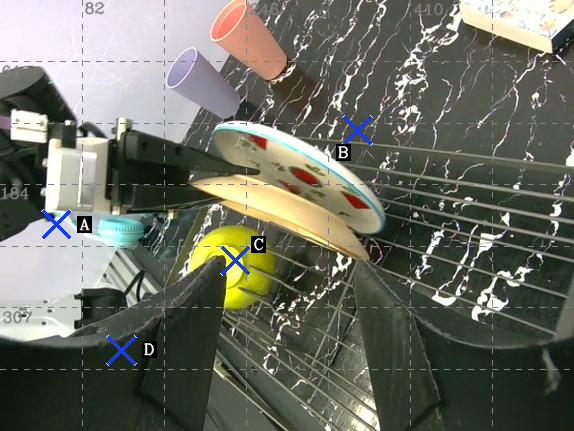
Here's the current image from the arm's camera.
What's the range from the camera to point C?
It's about 42.8 cm away.
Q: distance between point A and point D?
The distance is about 80.3 cm.
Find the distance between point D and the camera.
Estimated at 6.2 cm.
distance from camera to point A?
Maybe 72.3 cm.
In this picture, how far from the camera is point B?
Estimated at 50.0 cm.
